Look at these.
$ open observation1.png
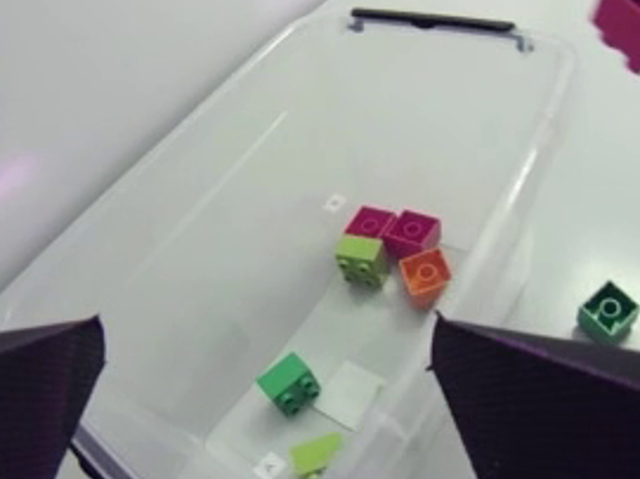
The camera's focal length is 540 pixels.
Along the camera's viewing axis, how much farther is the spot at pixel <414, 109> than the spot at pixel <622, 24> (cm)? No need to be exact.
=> 18 cm.
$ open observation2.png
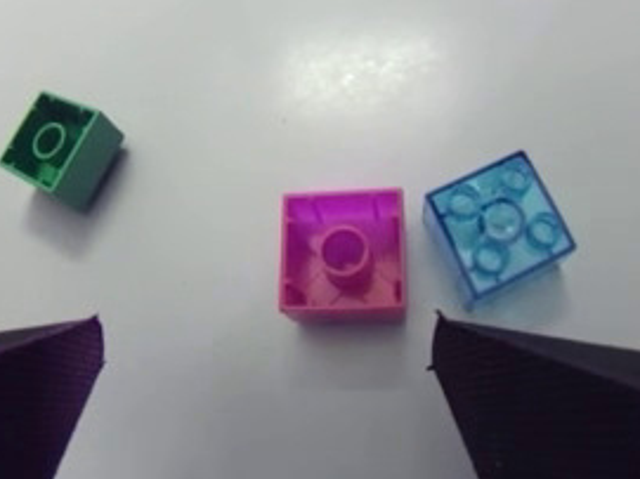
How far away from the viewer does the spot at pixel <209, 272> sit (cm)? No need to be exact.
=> 16 cm.
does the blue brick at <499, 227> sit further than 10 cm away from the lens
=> Yep.
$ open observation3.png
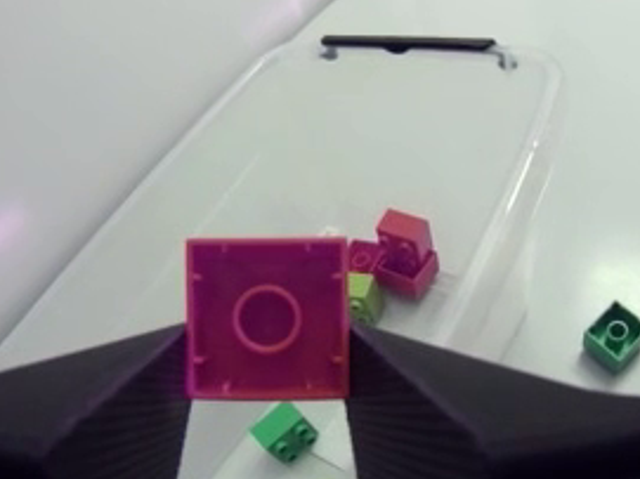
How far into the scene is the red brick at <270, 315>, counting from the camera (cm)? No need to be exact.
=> 10 cm.
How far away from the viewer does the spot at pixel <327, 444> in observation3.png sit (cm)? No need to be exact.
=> 33 cm.
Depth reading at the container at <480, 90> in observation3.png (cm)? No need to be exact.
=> 26 cm.
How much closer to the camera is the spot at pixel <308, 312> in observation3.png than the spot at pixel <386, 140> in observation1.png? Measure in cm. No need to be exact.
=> 27 cm.
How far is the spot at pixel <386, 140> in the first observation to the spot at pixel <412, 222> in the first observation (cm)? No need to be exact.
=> 6 cm.
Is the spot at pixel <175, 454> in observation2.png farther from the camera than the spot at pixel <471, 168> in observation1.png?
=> Nope.
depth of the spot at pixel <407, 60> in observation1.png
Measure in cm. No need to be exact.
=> 31 cm.
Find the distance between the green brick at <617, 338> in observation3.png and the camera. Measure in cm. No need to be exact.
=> 30 cm.
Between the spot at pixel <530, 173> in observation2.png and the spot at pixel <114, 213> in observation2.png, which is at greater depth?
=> The spot at pixel <114, 213> in observation2.png.
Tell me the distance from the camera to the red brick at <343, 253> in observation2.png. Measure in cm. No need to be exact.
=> 14 cm.
